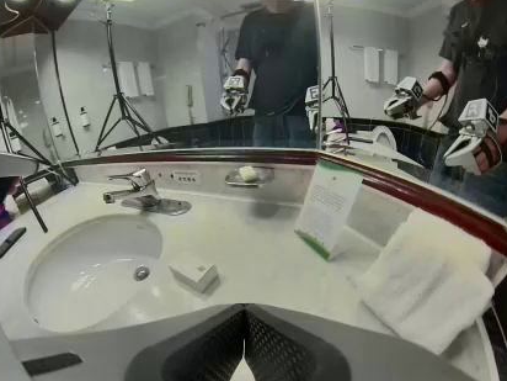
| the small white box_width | 0.047 m |
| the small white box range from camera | 0.256 m |
